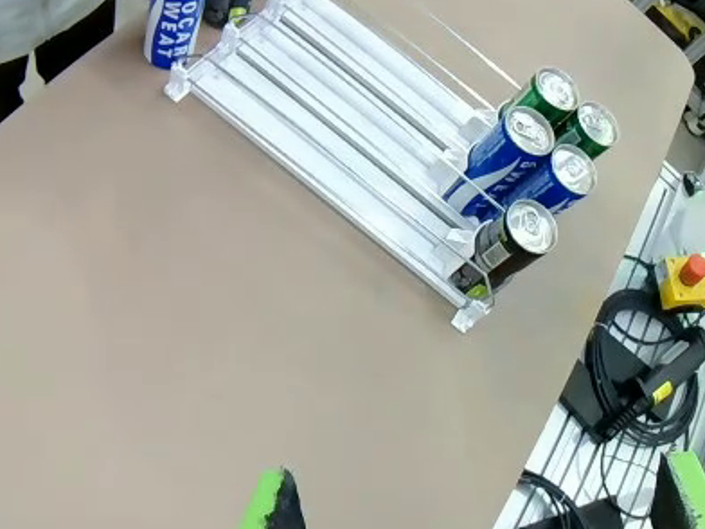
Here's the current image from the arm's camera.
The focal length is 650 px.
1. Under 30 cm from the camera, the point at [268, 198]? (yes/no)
No
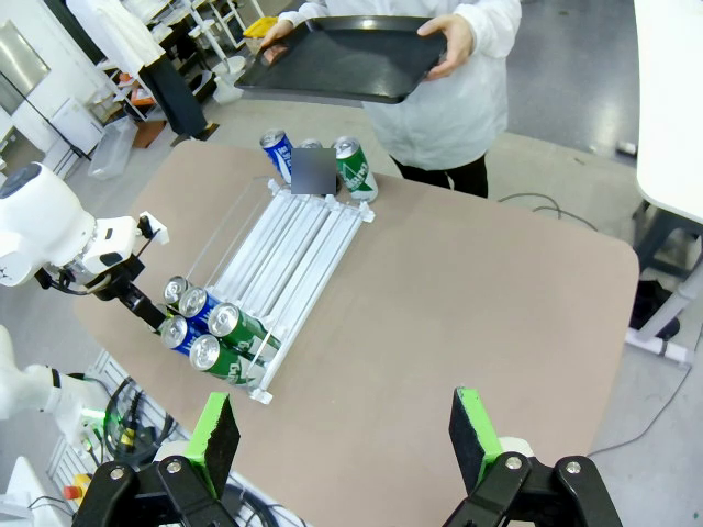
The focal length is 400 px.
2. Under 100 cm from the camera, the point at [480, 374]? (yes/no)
Yes
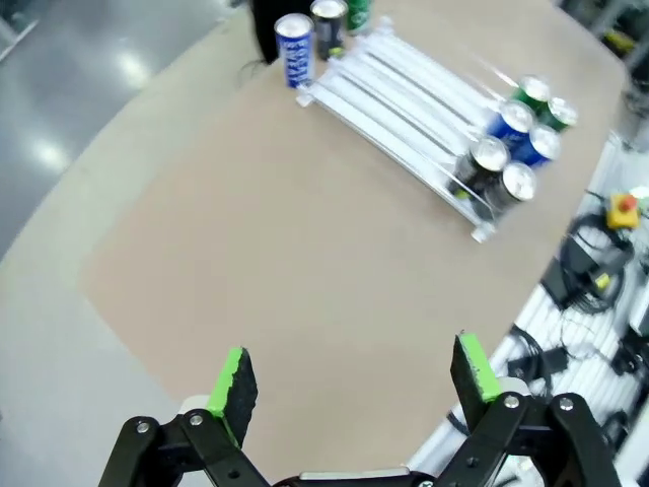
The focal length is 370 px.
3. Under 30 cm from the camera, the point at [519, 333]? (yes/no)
No
